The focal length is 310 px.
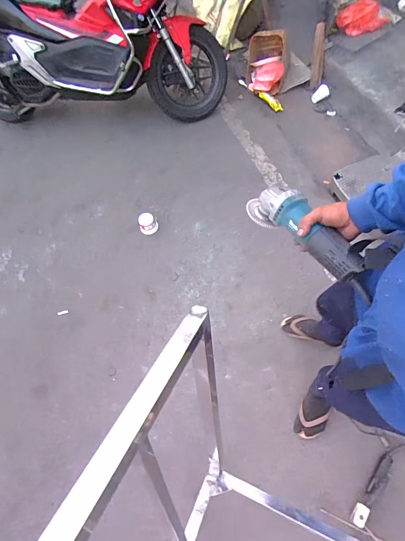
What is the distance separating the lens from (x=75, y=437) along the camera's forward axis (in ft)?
3.889

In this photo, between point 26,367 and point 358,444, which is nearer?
point 358,444

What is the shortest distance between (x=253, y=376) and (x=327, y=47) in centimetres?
203.7

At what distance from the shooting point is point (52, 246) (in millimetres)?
1575

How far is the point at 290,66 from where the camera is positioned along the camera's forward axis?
1999 millimetres

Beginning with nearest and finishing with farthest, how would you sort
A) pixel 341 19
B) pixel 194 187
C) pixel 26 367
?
pixel 26 367, pixel 194 187, pixel 341 19

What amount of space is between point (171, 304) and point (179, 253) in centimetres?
27.5

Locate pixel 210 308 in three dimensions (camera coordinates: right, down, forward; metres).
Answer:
(0.036, 0.172, 1.397)

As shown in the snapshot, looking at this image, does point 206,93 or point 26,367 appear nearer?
point 26,367

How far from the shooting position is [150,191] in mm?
1660

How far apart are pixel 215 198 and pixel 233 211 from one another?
0.133m

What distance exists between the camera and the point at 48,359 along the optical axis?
1316mm

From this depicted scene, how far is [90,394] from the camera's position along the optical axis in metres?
1.243

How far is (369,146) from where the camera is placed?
1577 mm

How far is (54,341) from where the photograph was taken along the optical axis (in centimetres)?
133.3

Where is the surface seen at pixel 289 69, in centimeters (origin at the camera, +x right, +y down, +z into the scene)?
(55.4, -128.2, 199.1)

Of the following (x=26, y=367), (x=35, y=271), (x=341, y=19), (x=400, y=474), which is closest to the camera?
(x=400, y=474)

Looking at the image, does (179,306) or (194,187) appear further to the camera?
(194,187)

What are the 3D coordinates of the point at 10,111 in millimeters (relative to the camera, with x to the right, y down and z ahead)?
(-1119, -922, 1812)

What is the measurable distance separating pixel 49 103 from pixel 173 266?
120.7 cm

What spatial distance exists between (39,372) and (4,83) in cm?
147.9

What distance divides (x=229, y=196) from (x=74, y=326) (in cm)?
99.0

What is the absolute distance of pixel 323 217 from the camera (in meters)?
0.544
